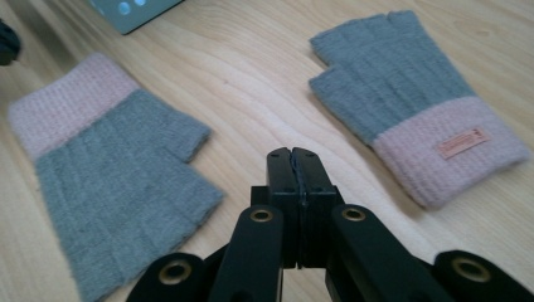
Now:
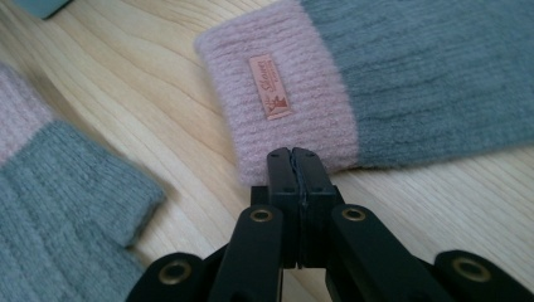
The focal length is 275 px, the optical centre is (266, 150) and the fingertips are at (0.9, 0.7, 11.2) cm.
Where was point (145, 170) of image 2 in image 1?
[195, 122]
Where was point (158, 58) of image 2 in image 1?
[203, 59]
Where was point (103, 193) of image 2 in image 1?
[172, 130]
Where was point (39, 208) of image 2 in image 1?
[130, 138]
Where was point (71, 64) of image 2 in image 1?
[142, 61]
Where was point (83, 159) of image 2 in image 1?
[158, 111]
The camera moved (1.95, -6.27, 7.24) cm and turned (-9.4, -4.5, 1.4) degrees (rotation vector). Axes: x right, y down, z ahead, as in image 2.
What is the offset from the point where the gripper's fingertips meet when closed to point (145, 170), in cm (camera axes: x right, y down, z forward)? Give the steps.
Match in image 1: (195, 122)
Lens distortion: small
Corrected for the turn = (195, 122) rotated by (9.4, 4.5, -1.4) degrees = (215, 78)
Disparity in y = 78 - 170 = -92 px
Pixels from centre = 78 - 150 = -72 px
Depth = (focal length * move down - pixels from centre * move ahead) / disparity = (275 * (-6.27) - (-72) * 7.24) / (-92) = (-1724.25 - (-521.28)) / (-92) = -1202.97 / (-92) = 13.1 cm
Right of the camera = (x - centre x) * depth / focal length = (145 - 266) * 13.1 / 275 = -5.8 cm
Down from the camera = (y - centre y) * depth / focal length = (170 - 150) * 13.1 / 275 = 1.0 cm
From the fingertips = (right, down, depth) - fingertips = (-5.8, 1.0, 13.1) - (0.9, 0.7, 11.2) = (-6.7, 0.3, 1.9) cm
Is that point where the fingertips would close? no
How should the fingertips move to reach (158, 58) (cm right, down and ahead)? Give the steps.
Match in image 1: (203, 59)
Lens distortion: small
Corrected for the turn = (203, 59) rotated by (9.4, 4.5, -1.4) degrees = (219, 9)
Disparity in x = 219 - 158 = 61 px
Pixels from centre = 219 - 266 = -47 px
Depth = (focal length * move right - pixels from centre * move ahead) / disparity = (275 * 1.95 - (-47) * 7.24) / 61 = (536.25 - (-340.28)) / 61 = 876.53 / 61 = 14.4 cm
Right of the camera = (x - centre x) * depth / focal length = (158 - 266) * 14.4 / 275 = -5.7 cm
Down from the camera = (y - centre y) * depth / focal length = (58 - 150) * 14.4 / 275 = -4.8 cm
From the fingertips = (right, down, depth) - fingertips = (-5.7, -4.8, 14.4) - (0.9, 0.7, 11.2) = (-6.6, -5.5, 3.2) cm
Is that point where the fingertips would close? no
